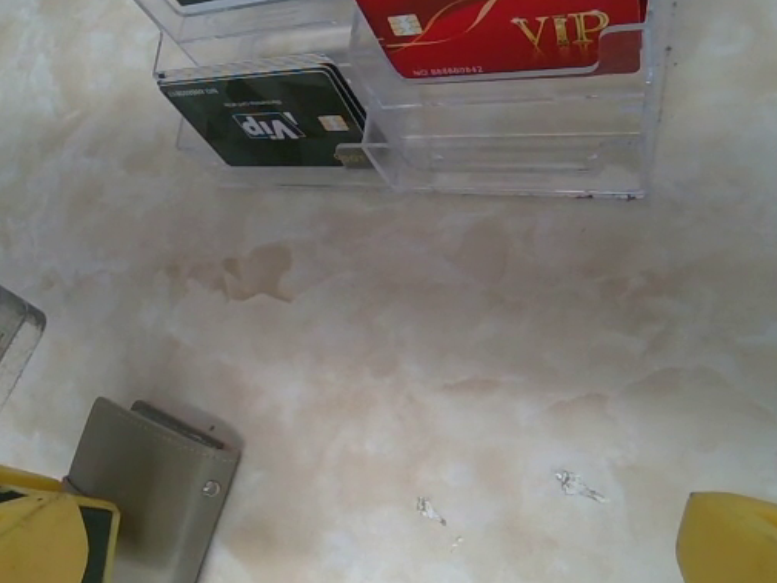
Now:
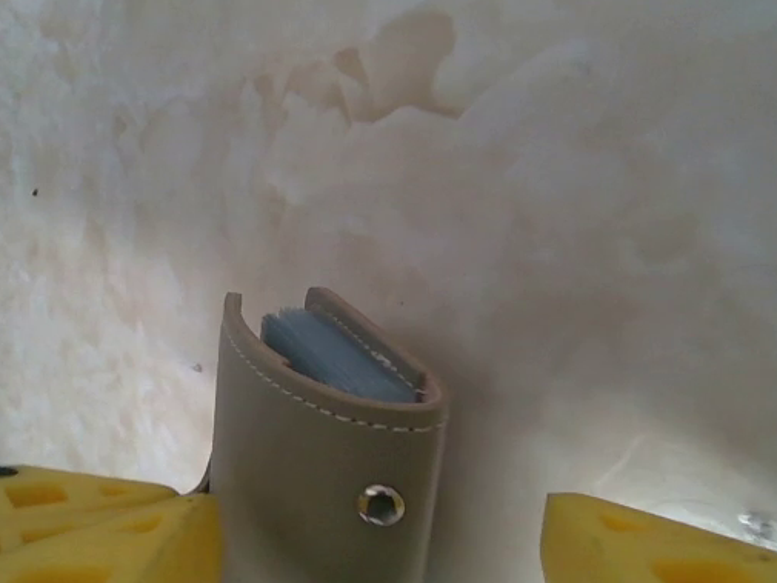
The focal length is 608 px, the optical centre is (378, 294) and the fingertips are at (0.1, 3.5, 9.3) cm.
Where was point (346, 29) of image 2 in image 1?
[231, 248]
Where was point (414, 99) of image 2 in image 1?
[267, 290]
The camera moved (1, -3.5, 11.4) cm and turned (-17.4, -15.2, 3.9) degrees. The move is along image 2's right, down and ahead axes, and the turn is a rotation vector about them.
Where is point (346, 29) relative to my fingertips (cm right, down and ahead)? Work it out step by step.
Same point in image 1: (231, 248)
Lens distortion: small
With the camera's turn undone = (231, 248) rotated by (17.4, 15.2, -3.9) degrees = (382, 60)
Disparity in x = 382 - 346 = 36 px
Pixels from centre = 382 - 378 = 4 px
Depth = (focal length · move right - pixels from centre · move ahead) / disparity = (608 · 1 - 4 · 11.4) / 36 = (608 - 45.6) / 36 = 562.4 / 36 = 15.6 cm
Right of the camera = (x - centre x) · depth / focal length = (346 - 378) · 15.6 / 608 = -0.8 cm
Down from the camera = (y - centre y) · depth / focal length = (29 - 294) · 15.6 / 608 = -6.8 cm
Offset = (right, down, depth) - fingertips = (-0.8, -6.8, 15.6) - (0.1, 3.5, 9.3) = (-0.9, -10.3, 6.3) cm
Between the fingers? no
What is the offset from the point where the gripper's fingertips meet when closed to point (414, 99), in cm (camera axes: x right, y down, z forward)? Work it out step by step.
Same point in image 1: (267, 290)
Lens distortion: small
With the camera's turn undone = (267, 290) rotated by (17.4, 15.2, -3.9) degrees = (423, 102)
Disparity in x = 423 - 414 = 9 px, too small to triangulate
Depth by eye ≈ 14.9 cm
Right of the camera = (x - centre x) · depth / focal length = (414 - 378) · 14.9 / 608 = 0.9 cm
Down from the camera = (y - centre y) · depth / focal length = (99 - 294) · 14.9 / 608 = -4.8 cm
Offset = (right, down, depth) - fingertips = (0.9, -4.8, 14.9) - (0.1, 3.5, 9.3) = (0.8, -8.3, 5.6) cm
Between the fingers? no
